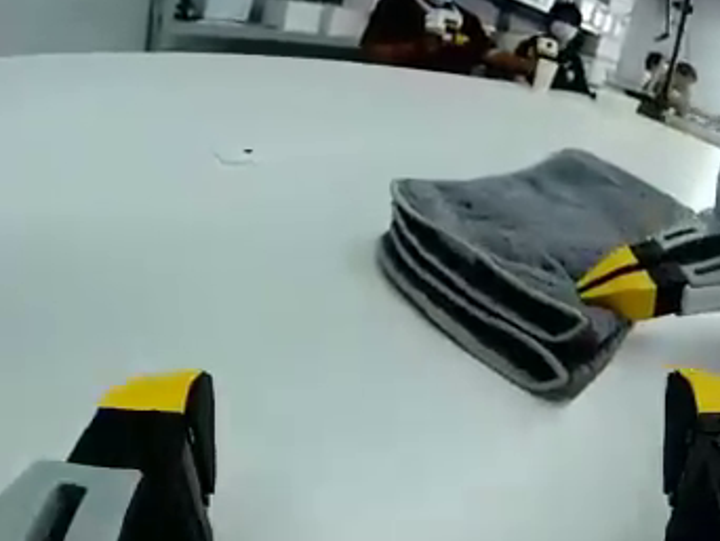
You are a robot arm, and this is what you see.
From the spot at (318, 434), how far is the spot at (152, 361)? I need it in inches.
3.3 inches
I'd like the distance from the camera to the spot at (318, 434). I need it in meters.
0.177 meters
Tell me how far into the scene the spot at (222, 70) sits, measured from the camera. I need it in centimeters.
72.7 centimeters
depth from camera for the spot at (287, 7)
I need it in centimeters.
196.6 centimeters
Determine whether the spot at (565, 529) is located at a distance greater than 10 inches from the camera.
nope
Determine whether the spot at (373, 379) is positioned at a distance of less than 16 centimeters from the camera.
nope
